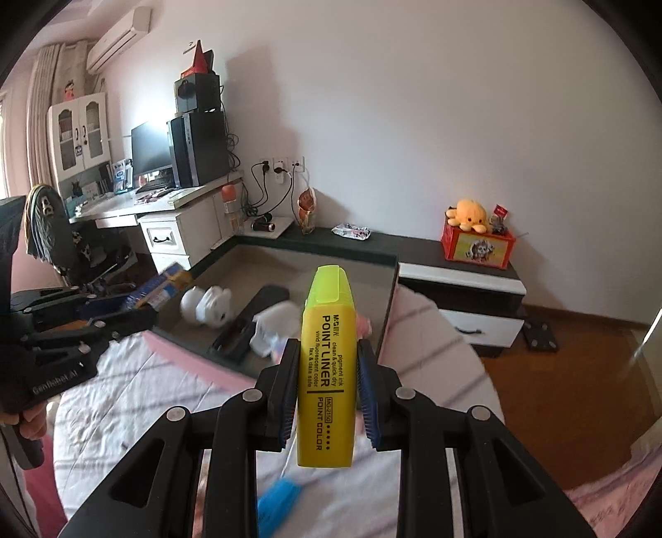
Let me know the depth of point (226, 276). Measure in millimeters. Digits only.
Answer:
407
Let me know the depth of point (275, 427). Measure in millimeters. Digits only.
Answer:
69
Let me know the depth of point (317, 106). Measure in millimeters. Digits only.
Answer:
1023
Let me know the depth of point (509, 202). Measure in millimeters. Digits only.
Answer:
1005
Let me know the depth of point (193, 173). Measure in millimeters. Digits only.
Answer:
1006
